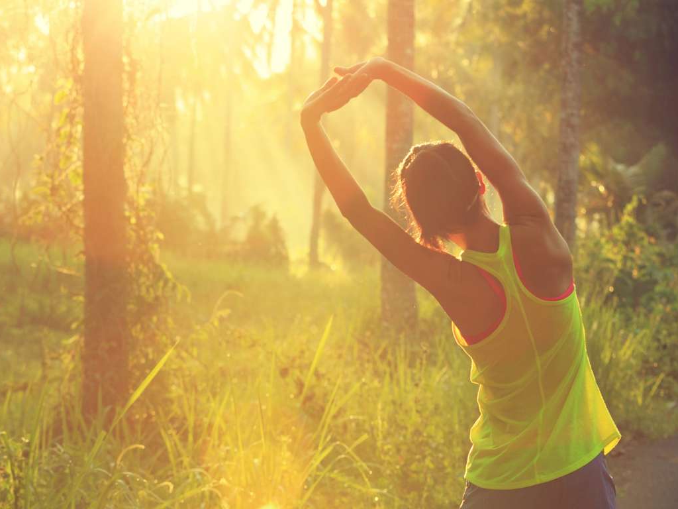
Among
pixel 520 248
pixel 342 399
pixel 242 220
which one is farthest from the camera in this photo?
pixel 242 220

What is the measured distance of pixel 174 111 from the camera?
23.6ft

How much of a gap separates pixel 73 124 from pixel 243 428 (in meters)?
2.52

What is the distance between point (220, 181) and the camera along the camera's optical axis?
63.2 metres

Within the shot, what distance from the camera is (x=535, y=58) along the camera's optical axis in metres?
27.7

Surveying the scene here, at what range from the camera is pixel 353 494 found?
5782 millimetres

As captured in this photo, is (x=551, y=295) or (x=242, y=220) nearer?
(x=551, y=295)

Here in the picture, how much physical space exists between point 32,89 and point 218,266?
654 inches

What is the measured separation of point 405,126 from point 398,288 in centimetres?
172

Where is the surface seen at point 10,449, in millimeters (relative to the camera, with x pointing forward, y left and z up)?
(4392, 1537, -913)

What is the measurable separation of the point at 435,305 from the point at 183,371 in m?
6.11

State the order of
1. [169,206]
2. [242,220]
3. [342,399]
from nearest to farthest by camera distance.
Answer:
[342,399], [169,206], [242,220]

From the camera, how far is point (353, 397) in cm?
687

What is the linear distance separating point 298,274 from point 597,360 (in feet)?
58.8

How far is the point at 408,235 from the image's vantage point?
9.30 ft

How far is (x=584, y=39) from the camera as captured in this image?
91.4ft

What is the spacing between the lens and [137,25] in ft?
22.0

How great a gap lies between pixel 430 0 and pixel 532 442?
1384 cm

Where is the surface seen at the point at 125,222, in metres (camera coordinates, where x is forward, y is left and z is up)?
(6.41, 1.44, 0.22)

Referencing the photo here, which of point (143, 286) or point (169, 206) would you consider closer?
point (143, 286)

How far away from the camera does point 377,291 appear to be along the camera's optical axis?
15.7 meters

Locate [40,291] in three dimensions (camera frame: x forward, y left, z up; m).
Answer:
(18.34, 5.82, -0.73)
